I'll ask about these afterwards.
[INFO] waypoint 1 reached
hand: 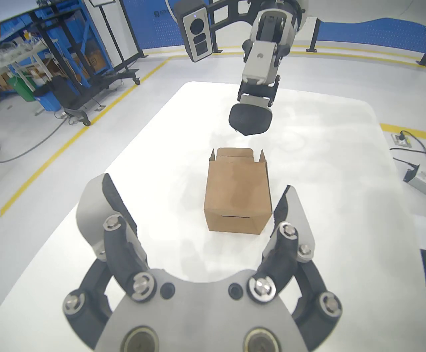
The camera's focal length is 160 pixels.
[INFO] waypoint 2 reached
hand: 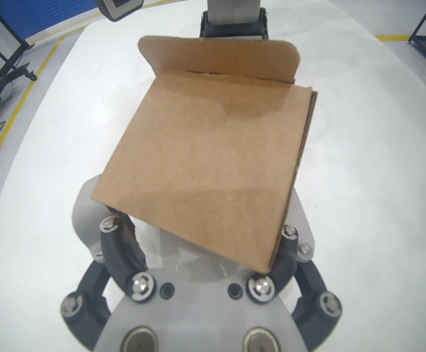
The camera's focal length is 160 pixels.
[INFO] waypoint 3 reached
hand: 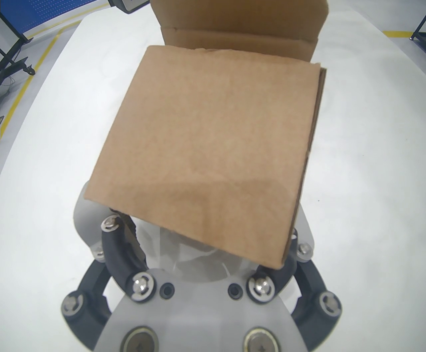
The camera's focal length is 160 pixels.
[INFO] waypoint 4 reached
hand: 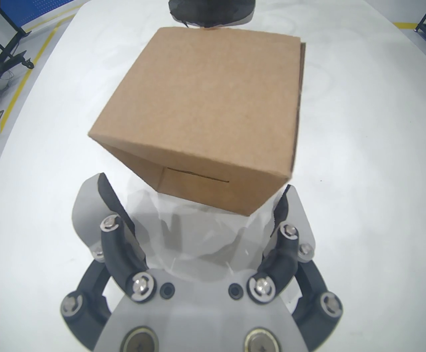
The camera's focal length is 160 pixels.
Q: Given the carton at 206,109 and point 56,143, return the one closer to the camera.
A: the carton at 206,109
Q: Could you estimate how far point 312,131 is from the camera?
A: 0.147 metres
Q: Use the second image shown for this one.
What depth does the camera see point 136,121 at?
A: 0.079 metres
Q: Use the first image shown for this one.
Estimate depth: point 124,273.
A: 0.059 metres
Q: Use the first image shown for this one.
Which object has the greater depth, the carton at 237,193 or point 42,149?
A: point 42,149
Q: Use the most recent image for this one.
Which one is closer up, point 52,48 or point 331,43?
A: point 331,43
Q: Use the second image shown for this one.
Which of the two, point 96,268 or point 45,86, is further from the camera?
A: point 45,86
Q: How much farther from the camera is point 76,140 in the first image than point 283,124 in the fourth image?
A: 1.535 metres
